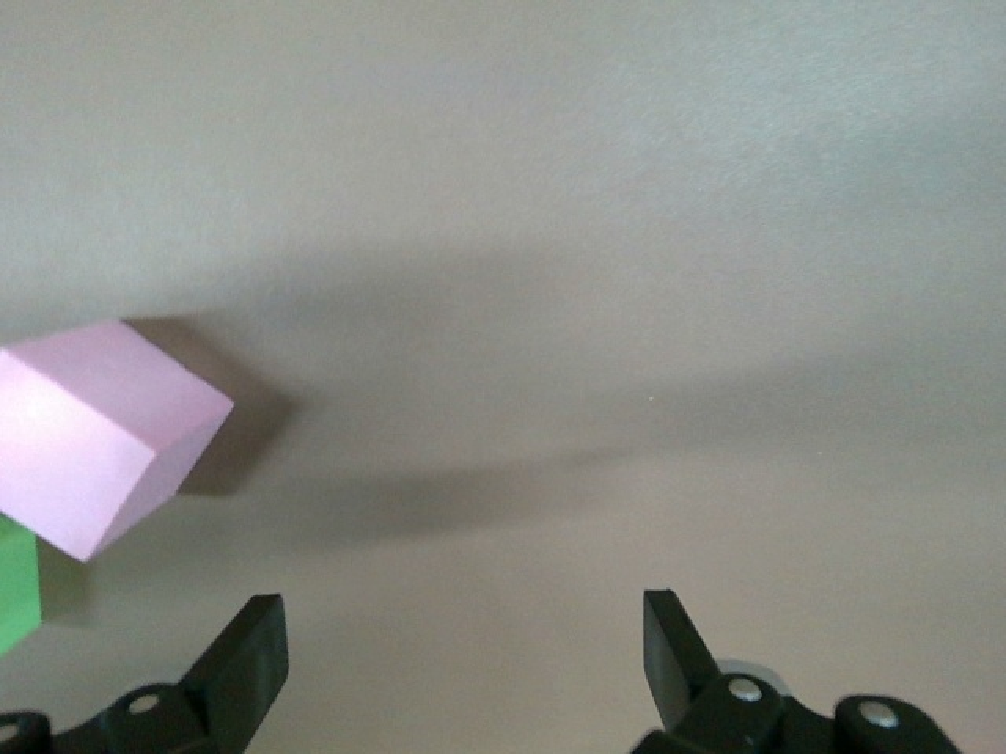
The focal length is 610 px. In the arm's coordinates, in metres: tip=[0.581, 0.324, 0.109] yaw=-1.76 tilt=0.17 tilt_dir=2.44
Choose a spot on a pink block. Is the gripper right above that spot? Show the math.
Pink block: at (102, 432)
Where the gripper would land: (500, 448)
Offset right in the image ≈ -0.139 m
Offset up in the image ≈ 0.027 m
Image right, in the arm's axes = (cos(yaw), sin(yaw)) = (cos(-1.76), sin(-1.76)) = (-0.188, -0.982)
Image up, in the arm's axes = (-sin(yaw), cos(yaw)) = (0.982, -0.188)
Move = offset right × image right + offset up × image up = -0.139 × (-0.188, -0.982) + 0.027 × (0.982, -0.188) = (0.053, 0.131) m
Target = tip + move = (0.581, 0.324) + (0.053, 0.131) = (0.634, 0.455) m
Distance to move = √(0.053² + 0.131²) = 0.141 m
Lined up (within 0.02 m)? 0.141 ≥ 0.02, so no
